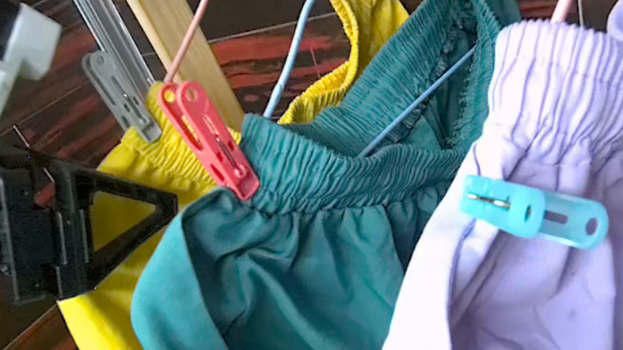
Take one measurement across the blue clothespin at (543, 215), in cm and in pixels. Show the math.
Real size ~ 4.6 cm
Edge pixels: (464, 198), (607, 229)
Apparent size = sqrt((607 - 464)**2 + (229 - 198)**2) = 146 px
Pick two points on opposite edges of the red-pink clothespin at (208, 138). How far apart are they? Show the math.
Real size ~ 6.1 cm
Edge pixels: (172, 82), (248, 199)
Apparent size = sqrt((248 - 172)**2 + (199 - 82)**2) = 140 px
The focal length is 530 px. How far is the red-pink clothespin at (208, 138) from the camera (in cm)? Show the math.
Depth = focal length * real size / apparent size = 530 * 6.1 / 140 = 23.1 cm
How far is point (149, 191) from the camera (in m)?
0.316
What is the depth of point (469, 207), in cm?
17.8
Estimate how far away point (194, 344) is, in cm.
24.7
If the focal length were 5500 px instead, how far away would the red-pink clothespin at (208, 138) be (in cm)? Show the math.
Depth = focal length * real size / apparent size = 5500 * 6.1 / 140 = 239.6 cm
